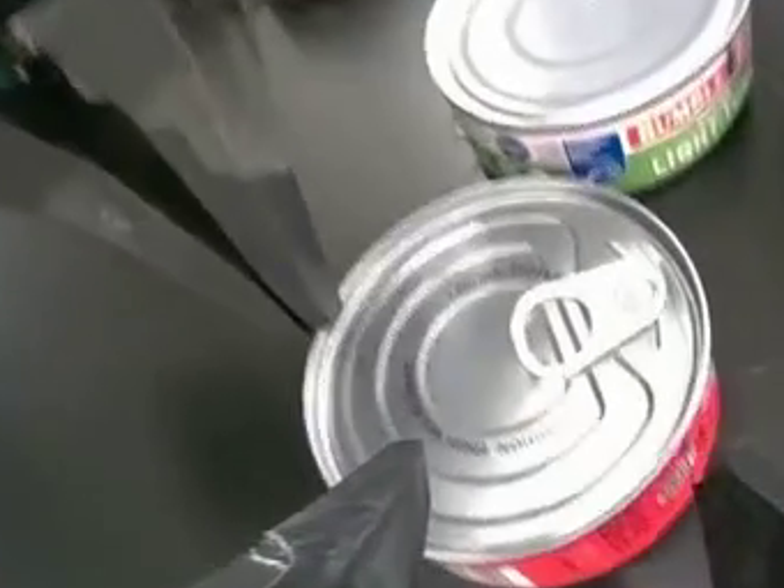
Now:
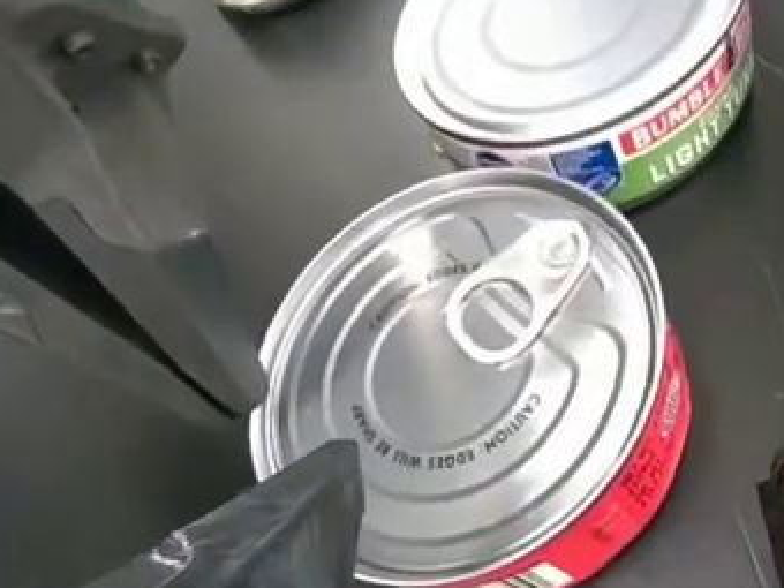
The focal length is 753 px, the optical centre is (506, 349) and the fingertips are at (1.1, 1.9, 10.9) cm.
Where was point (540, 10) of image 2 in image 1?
[561, 11]
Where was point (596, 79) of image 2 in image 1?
[608, 76]
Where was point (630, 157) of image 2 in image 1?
[635, 150]
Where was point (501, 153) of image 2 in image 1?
[520, 138]
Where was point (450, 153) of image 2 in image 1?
[472, 136]
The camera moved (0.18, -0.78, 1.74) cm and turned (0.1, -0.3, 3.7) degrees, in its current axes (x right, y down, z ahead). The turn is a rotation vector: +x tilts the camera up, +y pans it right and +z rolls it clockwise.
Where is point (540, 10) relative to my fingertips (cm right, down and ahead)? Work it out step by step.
Same point in image 1: (561, 11)
Lens distortion: small
Corrected for the turn = (561, 11) rotated by (-0.1, 0.3, -3.7) degrees = (543, 9)
Shift in x = 543 - 540 = 3 px, too small to triangulate
Estimated depth ≈ 17.6 cm
Right of the camera = (x - centre x) · depth / focal length = (540 - 506) · 17.6 / 753 = 0.8 cm
Down from the camera = (y - centre y) · depth / focal length = (10 - 349) · 17.6 / 753 = -7.9 cm
From the fingertips = (right, down, depth) - fingertips = (0.8, -7.9, 17.6) - (1.1, 1.9, 10.9) = (-0.3, -9.8, 6.7) cm
Is that point where the fingertips would close? no
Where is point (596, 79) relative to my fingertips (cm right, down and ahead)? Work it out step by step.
Same point in image 1: (608, 76)
Lens distortion: small
Corrected for the turn = (608, 76) rotated by (-0.1, 0.3, -3.7) degrees = (594, 71)
Shift in y = 71 - 79 = -8 px, too small to triangulate
Estimated depth ≈ 16.1 cm
Right of the camera = (x - centre x) · depth / focal length = (596 - 506) · 16.1 / 753 = 1.9 cm
Down from the camera = (y - centre y) · depth / focal length = (79 - 349) · 16.1 / 753 = -5.8 cm
From the fingertips = (right, down, depth) - fingertips = (1.9, -5.8, 16.1) - (1.1, 1.9, 10.9) = (0.8, -7.7, 5.2) cm
Is that point where the fingertips would close? no
